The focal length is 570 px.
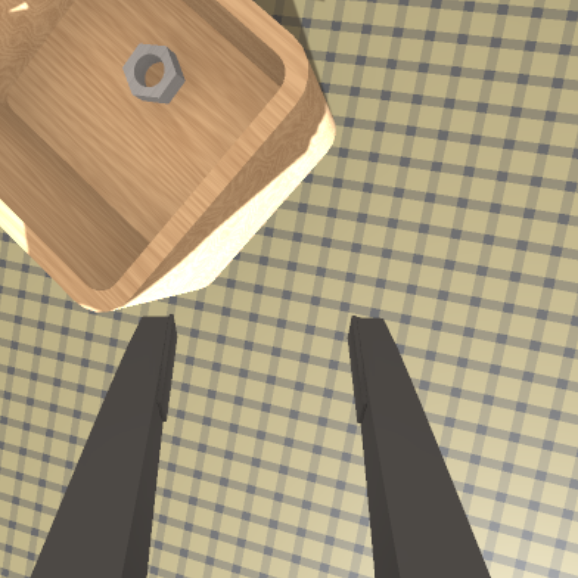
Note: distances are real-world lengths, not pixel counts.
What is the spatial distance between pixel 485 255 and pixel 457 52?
0.242 feet

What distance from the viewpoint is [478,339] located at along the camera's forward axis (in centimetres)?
21.4

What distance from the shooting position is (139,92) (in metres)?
0.21

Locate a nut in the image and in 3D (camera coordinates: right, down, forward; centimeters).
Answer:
(143, 64), at (-5.7, -8.8, 21.9)

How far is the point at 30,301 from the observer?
0.799ft

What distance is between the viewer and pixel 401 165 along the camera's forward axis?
0.701 ft

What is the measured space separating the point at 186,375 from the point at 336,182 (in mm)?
98

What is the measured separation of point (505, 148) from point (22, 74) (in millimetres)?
194

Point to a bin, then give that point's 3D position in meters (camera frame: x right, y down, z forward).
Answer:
[44,90], at (-0.101, -0.082, 0.232)

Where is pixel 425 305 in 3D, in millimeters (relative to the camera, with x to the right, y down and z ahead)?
(50, 6, 216)

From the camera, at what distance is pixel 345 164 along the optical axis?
0.22m

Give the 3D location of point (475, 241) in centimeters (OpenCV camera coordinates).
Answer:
(6.7, -1.7, 21.1)

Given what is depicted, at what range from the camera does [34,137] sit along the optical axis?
0.23 meters

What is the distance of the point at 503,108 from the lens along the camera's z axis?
0.21m

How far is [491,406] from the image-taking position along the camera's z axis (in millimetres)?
215
